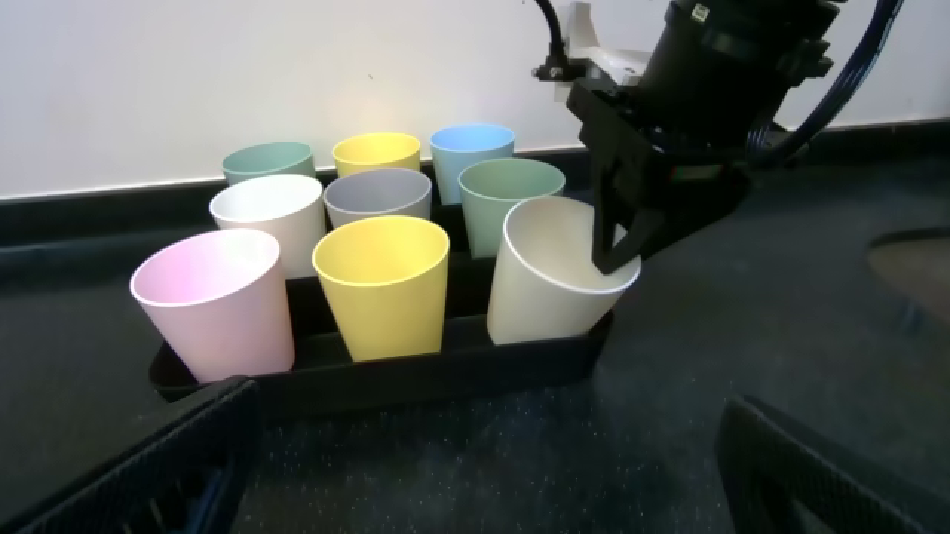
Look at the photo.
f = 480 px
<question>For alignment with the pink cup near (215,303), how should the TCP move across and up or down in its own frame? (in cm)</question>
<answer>Move 12.9cm left and 4.4cm down.</answer>
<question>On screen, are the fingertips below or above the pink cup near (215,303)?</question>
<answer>In the photo, the fingertips are below the pink cup near (215,303).</answer>
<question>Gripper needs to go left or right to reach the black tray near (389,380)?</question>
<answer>Should be left.</answer>
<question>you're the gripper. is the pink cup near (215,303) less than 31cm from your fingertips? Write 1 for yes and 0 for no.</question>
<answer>1</answer>
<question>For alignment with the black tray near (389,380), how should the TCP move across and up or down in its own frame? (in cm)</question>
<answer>The gripper should go 5.0cm left and 9.9cm down.</answer>
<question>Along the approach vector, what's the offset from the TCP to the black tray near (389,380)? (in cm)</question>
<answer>Around 13.5cm to go.</answer>
